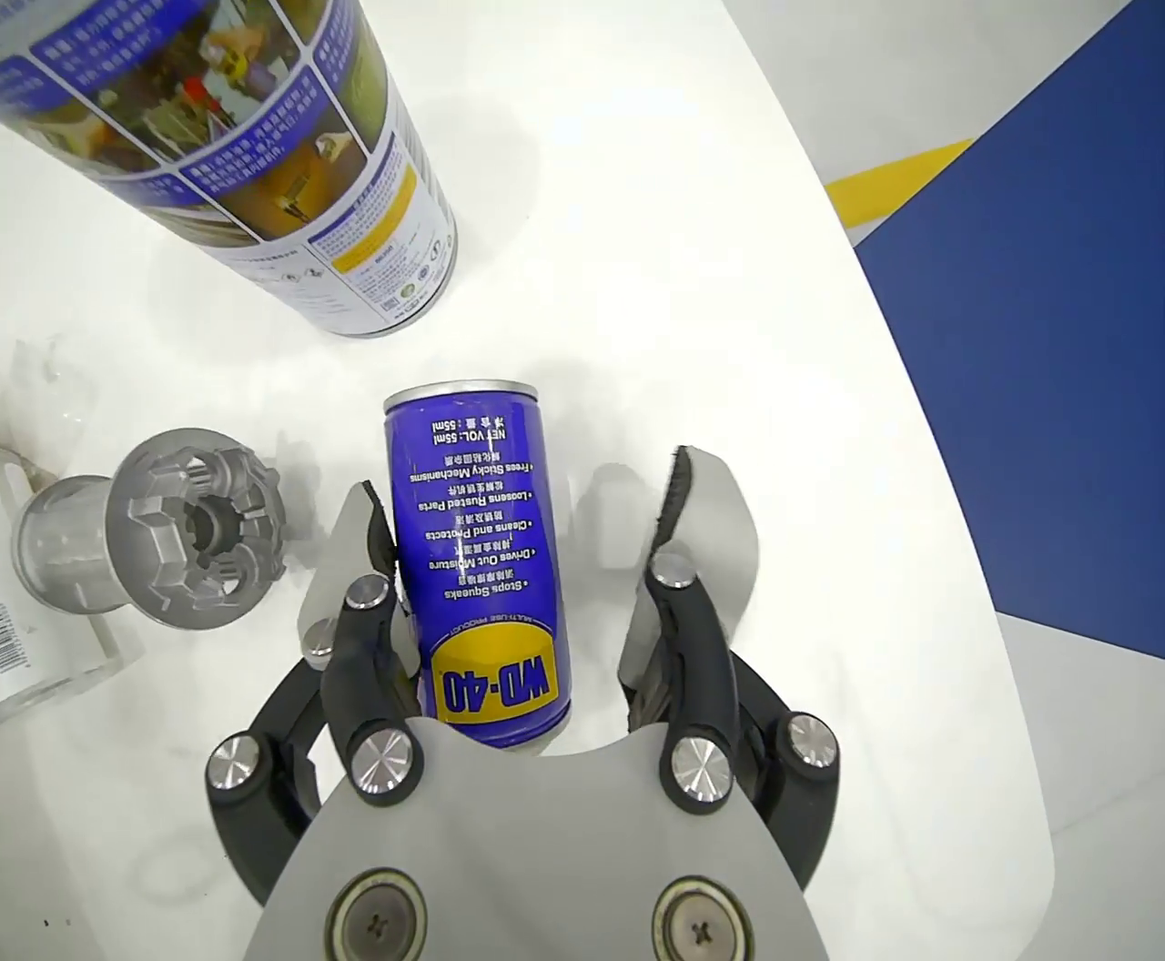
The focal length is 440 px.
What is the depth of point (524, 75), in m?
0.15
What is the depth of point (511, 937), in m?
0.04
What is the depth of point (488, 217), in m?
0.15
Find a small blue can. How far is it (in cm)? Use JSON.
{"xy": [467, 449], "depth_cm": 10.6}
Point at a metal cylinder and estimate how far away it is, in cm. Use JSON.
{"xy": [179, 535], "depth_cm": 11.3}
